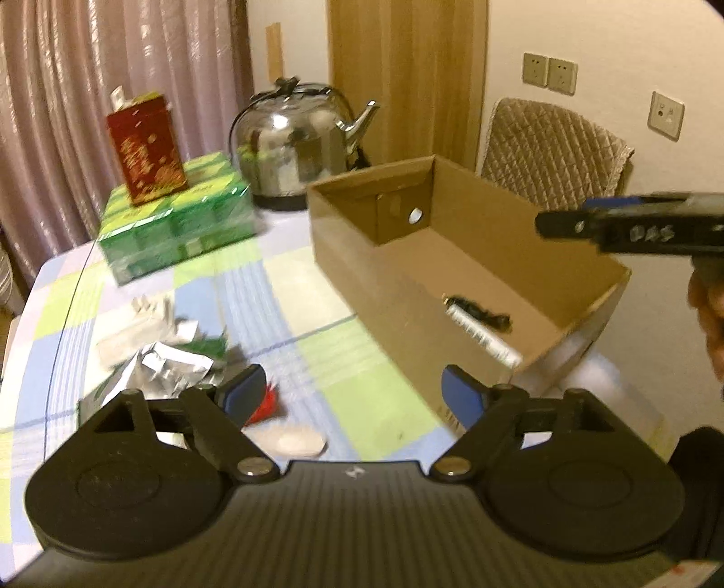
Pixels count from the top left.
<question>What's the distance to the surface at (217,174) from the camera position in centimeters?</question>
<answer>About 54.1 centimetres.</answer>
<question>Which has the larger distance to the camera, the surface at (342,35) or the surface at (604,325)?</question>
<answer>The surface at (342,35).</answer>
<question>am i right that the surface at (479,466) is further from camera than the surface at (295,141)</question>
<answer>No.</answer>
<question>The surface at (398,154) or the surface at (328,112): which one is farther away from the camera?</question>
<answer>The surface at (398,154).</answer>
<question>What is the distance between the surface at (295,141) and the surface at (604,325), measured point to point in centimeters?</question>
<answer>About 55.9 centimetres.</answer>
